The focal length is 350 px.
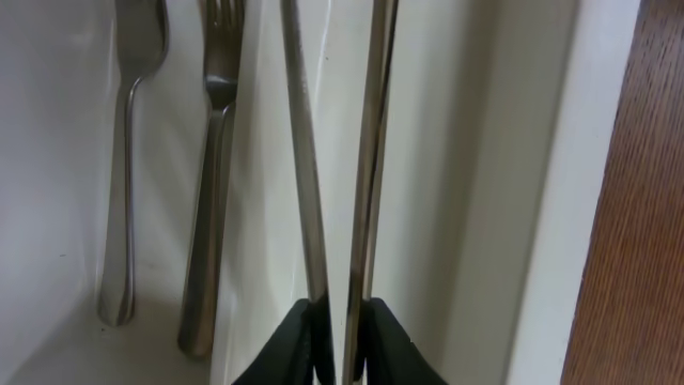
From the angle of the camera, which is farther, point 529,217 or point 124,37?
point 124,37

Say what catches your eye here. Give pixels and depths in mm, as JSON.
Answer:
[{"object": "slim metal handle", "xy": [368, 160], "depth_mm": 155}]

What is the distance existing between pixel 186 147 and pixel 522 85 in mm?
148

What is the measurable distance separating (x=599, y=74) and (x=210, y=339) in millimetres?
192

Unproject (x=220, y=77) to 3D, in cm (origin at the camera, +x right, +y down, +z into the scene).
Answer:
(-5.7, -5.4, 16.2)

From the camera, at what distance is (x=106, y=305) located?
17.9 centimetres

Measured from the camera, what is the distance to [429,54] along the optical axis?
14.8cm

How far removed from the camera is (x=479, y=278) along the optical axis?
13.9 cm

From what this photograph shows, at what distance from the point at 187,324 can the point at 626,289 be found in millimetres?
206

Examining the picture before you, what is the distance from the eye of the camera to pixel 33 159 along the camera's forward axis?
145 mm

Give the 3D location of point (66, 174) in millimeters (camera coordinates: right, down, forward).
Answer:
(-128, -9, 159)

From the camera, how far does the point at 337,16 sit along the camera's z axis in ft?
0.50

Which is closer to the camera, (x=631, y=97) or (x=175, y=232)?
(x=631, y=97)

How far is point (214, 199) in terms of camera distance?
168 mm

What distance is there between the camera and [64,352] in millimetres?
165

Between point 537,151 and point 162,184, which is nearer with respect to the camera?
point 537,151

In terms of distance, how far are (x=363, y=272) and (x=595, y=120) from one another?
105 mm

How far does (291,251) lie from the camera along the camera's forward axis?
16.2 centimetres
